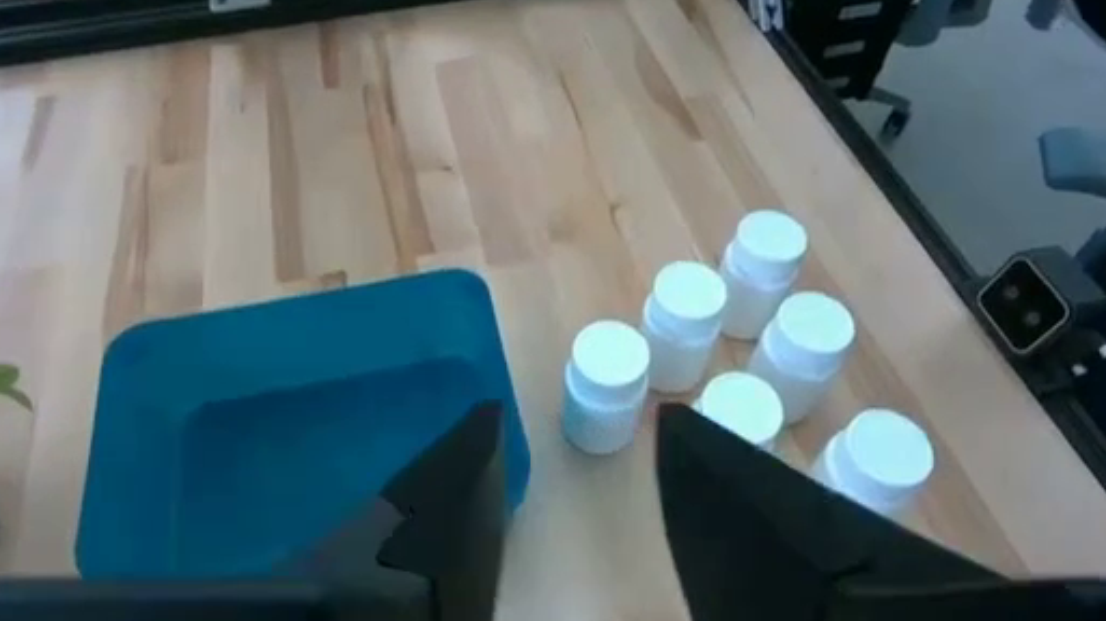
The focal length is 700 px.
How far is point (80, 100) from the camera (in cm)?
58.3
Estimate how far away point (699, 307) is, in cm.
35.8
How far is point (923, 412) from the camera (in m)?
0.40
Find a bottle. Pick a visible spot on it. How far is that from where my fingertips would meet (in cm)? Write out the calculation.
Where the fingertips would meet: pixel (583, 432), depth: about 11.0 cm
Bottle: pixel (682, 311), depth: about 35.6 cm
Forward = object depth - fingertip depth = 35.6 - 11.0 = 24.6 cm
Right of the fingertips: about 7.3 cm
Down from the fingertips: about -1.9 cm
Total distance = sqrt(forward^2 + right^2 + down^2) = sqrt(24.6^2 + 7.3^2 + (-1.9)^2) = 25.7 cm
